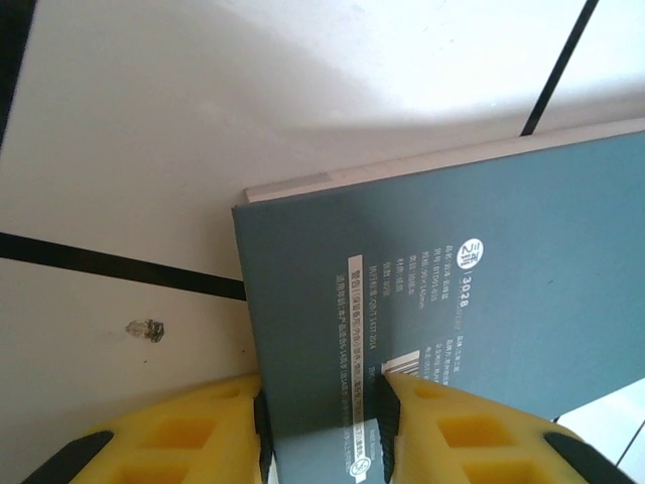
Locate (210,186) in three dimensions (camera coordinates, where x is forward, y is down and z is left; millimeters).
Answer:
(67, -10, 19)

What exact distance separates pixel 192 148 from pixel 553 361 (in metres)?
0.110

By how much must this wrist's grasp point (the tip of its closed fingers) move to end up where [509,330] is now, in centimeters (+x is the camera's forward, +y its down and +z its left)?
(0.3, -1.3, -4.4)

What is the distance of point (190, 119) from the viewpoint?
0.203 ft

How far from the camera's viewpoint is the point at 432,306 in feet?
0.268

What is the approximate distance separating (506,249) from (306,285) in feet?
0.148

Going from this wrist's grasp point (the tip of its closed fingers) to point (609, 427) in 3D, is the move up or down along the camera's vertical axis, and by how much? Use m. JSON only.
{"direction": "down", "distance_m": 0.056}

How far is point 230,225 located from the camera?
0.071m

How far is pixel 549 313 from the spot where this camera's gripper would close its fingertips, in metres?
0.060

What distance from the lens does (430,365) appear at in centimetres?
9.0

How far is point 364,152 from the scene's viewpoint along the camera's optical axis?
77 millimetres

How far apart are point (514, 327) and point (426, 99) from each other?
58 millimetres

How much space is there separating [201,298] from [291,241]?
0.023 meters

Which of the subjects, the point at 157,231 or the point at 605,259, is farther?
the point at 605,259

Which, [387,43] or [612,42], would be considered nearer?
[387,43]

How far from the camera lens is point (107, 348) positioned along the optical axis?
0.069 meters

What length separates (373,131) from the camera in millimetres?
77

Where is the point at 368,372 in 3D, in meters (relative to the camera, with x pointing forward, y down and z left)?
(0.083, 0.027, -0.010)

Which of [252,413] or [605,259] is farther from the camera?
[605,259]

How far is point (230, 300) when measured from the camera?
0.077 meters

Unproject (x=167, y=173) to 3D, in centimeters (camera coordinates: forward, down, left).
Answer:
(6.3, -1.1, 2.4)

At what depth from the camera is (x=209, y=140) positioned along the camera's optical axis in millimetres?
64

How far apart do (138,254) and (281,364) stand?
3.1cm

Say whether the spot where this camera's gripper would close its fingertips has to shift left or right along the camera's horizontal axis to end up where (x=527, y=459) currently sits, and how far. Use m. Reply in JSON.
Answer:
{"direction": "right", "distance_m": 0.029}
